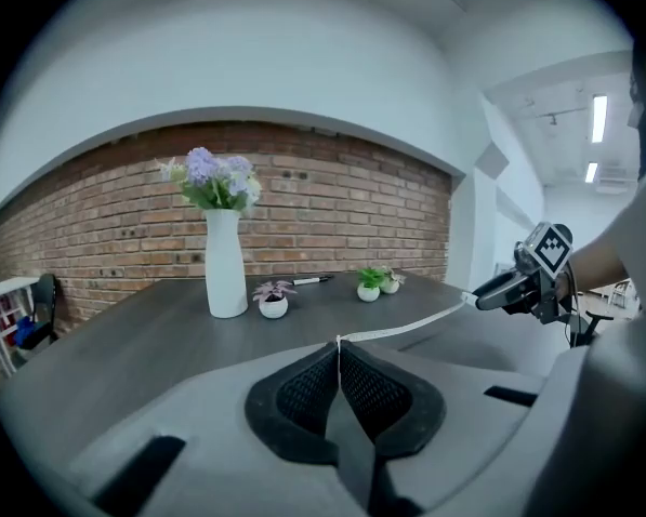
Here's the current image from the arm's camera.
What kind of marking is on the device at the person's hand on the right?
It has a black and white square marker with a blocky, checker-like pattern.
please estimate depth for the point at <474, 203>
I'd say 790 mm.
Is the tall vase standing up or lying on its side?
The tall vase is standing upright on the table.
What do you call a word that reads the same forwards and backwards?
It is called a palindrome.
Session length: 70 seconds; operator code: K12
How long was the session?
70 seconds
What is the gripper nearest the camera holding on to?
The end of a thin, pale strip
